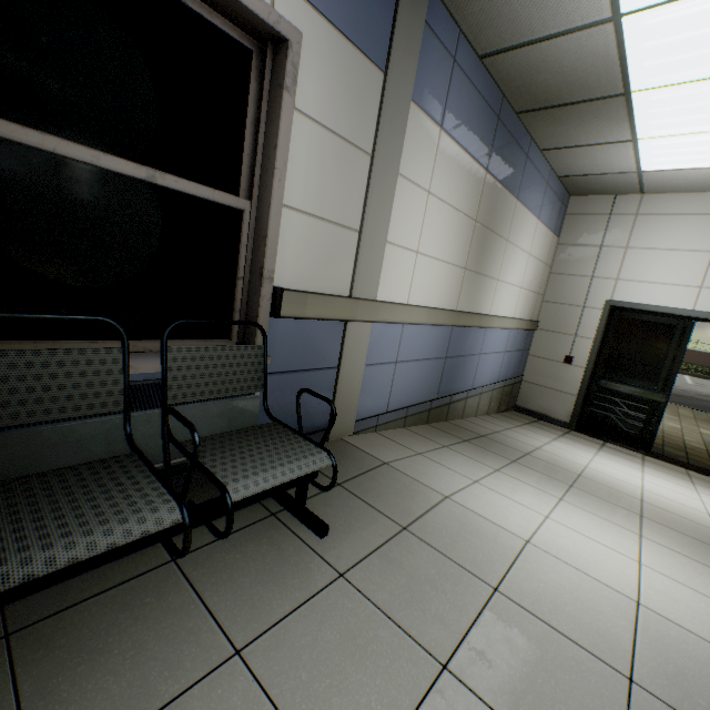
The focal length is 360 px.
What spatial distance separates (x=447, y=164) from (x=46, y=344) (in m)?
3.13

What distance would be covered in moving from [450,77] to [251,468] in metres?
3.27

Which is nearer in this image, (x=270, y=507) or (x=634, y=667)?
(x=634, y=667)

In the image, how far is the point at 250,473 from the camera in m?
1.37

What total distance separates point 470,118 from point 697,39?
1534mm

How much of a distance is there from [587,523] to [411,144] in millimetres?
3003

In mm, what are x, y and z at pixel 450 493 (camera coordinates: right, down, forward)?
(642, 924, 2375)

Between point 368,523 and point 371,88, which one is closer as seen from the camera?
point 368,523

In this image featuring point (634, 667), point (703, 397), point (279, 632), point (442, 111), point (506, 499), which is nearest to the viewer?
point (279, 632)

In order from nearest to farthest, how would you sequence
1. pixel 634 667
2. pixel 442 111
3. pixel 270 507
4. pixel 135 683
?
pixel 135 683 < pixel 634 667 < pixel 270 507 < pixel 442 111

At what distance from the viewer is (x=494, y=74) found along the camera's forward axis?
3232 millimetres

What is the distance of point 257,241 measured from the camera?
201 centimetres

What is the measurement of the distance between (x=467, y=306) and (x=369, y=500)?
9.13 ft

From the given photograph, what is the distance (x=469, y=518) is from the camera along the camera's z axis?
83.1 inches

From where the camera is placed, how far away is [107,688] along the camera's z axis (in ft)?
3.34

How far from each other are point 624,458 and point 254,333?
5344mm

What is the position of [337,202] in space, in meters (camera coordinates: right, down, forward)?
(-0.11, -0.99, 2.31)

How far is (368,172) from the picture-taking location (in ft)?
8.00

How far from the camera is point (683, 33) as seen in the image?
2.46m

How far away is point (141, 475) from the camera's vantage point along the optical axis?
1.24 meters

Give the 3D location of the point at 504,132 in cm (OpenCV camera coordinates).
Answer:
(158, -235, 376)

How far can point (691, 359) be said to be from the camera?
27.9 meters

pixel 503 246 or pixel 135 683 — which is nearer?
pixel 135 683
